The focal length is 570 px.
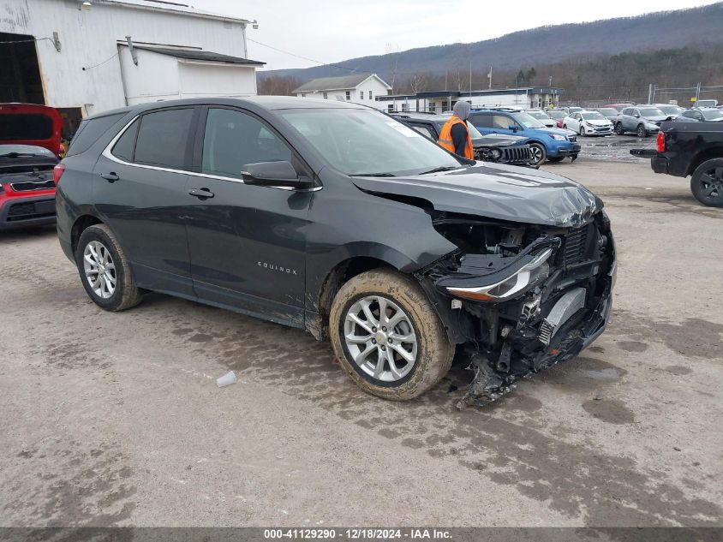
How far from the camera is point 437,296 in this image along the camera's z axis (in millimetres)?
3215

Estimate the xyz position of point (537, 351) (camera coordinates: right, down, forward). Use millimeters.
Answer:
(1046, 478, 3366)

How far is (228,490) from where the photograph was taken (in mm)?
2745

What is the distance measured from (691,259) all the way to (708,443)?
171 inches

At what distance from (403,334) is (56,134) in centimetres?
962

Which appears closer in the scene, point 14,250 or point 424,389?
point 424,389

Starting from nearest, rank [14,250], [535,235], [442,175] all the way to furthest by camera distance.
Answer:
[535,235], [442,175], [14,250]

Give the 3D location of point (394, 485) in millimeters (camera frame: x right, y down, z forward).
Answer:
(160, 1043, 2748)

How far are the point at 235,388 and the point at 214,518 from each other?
50.5 inches

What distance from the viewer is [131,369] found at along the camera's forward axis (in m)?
4.09

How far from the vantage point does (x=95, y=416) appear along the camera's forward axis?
3.46 metres

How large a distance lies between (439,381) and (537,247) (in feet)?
3.53

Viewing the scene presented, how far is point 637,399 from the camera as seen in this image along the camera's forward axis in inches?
138

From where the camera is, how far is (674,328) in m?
4.62

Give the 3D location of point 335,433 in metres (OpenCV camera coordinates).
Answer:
(-0.15, 0.92, 3.21)

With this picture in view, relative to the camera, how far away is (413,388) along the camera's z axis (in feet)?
11.2

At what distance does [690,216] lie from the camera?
9285mm

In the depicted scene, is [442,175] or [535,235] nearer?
[535,235]

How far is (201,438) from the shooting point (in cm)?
319

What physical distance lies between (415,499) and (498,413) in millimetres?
952

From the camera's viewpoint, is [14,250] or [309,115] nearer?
[309,115]

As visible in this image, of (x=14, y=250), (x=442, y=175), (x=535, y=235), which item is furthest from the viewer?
(x=14, y=250)

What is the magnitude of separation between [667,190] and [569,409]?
35.3 ft
